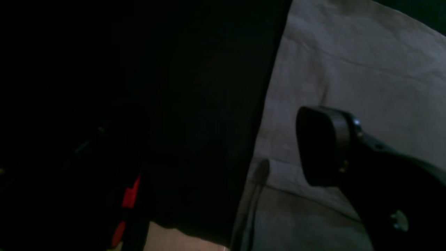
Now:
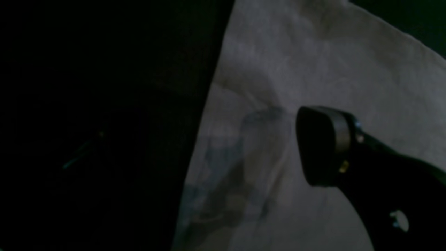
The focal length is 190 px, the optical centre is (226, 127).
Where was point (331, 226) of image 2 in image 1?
[372, 132]
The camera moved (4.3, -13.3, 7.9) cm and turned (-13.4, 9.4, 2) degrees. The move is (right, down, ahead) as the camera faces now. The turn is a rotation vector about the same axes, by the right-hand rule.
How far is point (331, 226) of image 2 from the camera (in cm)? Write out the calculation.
In image 1: (372, 132)
Lens distortion: small
With the camera's turn undone = (372, 132) rotated by (13.4, -9.4, -2) degrees = (330, 84)
Disparity in y = 84 - 226 = -142 px
Pixels from centre = 84 - 127 = -43 px
Depth = (focal length * move down - pixels from centre * move ahead) / disparity = (190 * (-13.3) - (-43) * 7.9) / (-142) = (-2527 - (-339.7)) / (-142) = -2187.3 / (-142) = 15.4 cm
